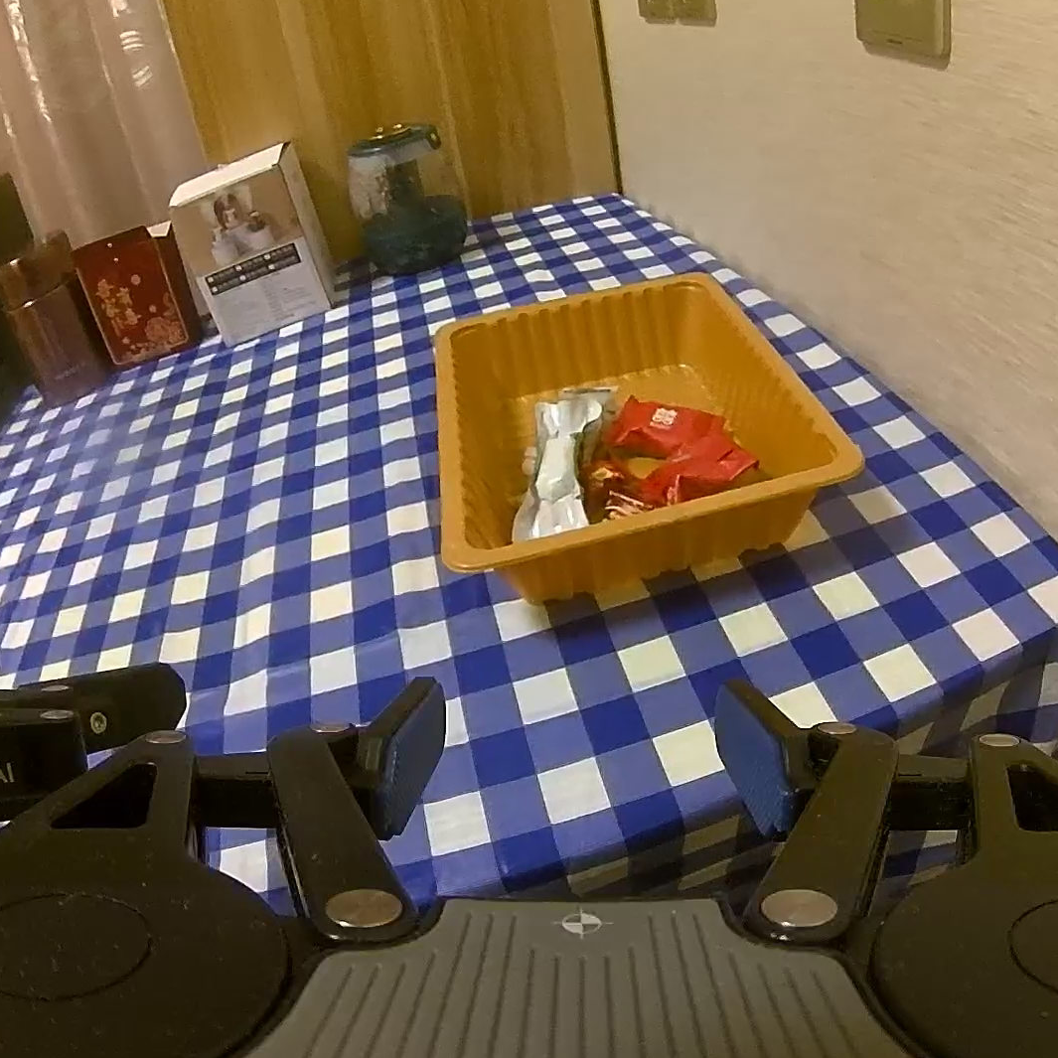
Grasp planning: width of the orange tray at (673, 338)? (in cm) roughly 21.2 cm
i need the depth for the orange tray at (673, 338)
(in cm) roughly 55.8 cm
